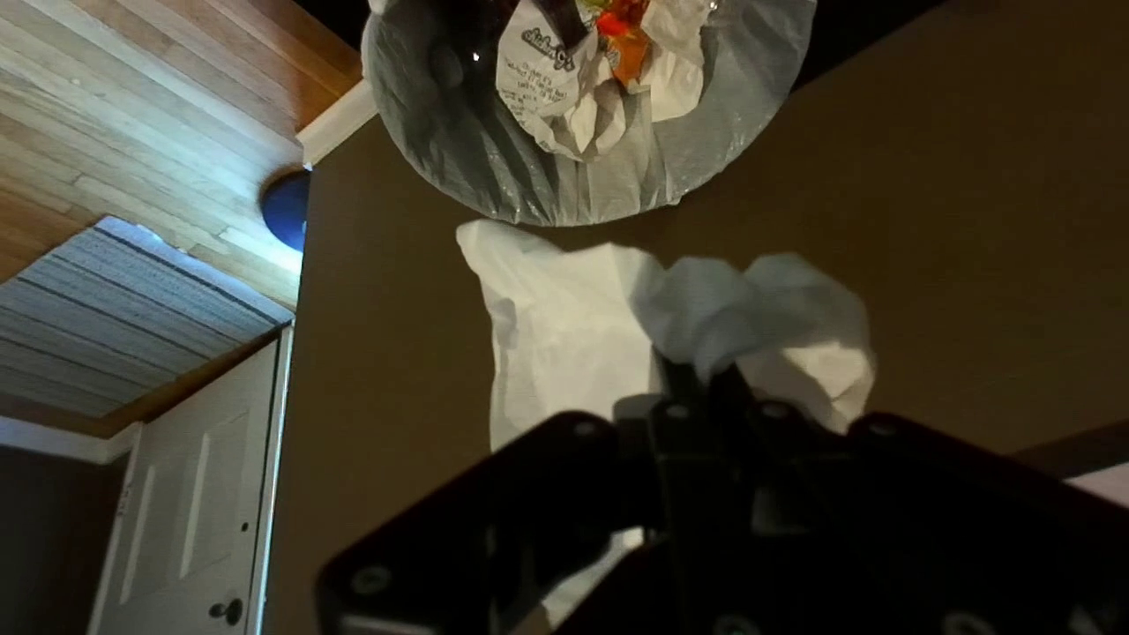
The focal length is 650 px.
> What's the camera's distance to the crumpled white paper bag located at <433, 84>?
44.8 cm
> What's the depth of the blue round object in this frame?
175.2 cm
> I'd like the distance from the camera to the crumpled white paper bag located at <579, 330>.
17.5 cm
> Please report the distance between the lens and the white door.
211.1 cm
